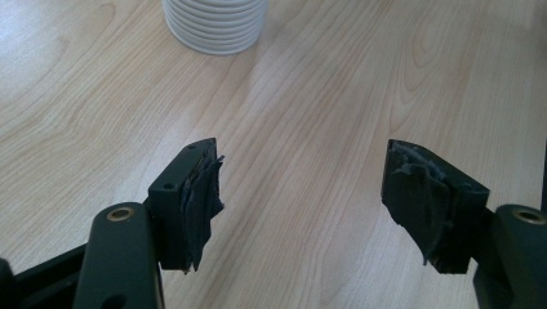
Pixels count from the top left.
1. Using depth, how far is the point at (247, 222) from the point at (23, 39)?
182 mm
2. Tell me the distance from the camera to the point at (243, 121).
184 mm
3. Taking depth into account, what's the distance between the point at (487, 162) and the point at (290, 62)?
168 mm
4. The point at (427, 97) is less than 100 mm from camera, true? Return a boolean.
false
